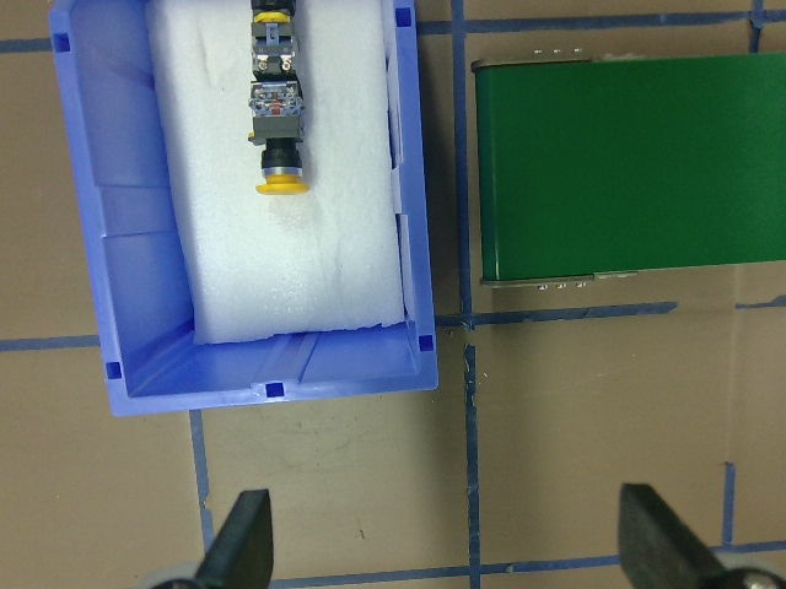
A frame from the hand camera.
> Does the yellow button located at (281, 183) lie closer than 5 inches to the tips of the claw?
Nope
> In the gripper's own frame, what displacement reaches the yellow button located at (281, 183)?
Left by 3.7 inches; up by 4.4 inches; forward by 10.3 inches
